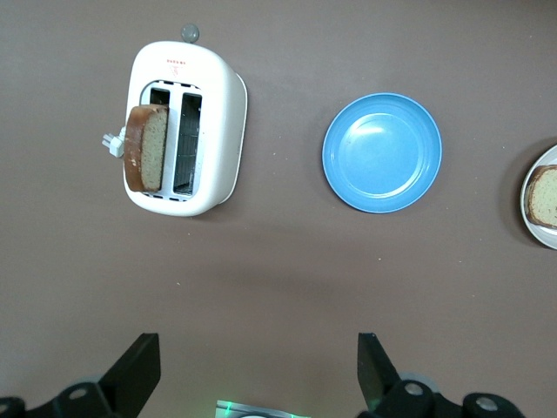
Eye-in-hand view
Give the two-axis move, ignoring depth, that centers the gripper on the slice located at <145, 128>. (in m) -> left: 0.142 / up: 0.137
What's the distance to the slice located at <145, 128> from the camera position (m)? Number only. -> 0.375
